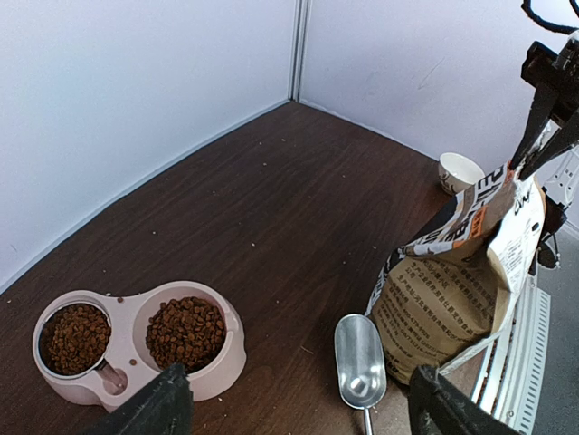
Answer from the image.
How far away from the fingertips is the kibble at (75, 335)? Around 352 mm
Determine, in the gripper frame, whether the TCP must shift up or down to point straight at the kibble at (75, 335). Down
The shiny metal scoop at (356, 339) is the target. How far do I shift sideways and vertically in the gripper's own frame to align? 67 mm right, 174 mm down
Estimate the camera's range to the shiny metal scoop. Around 339 mm
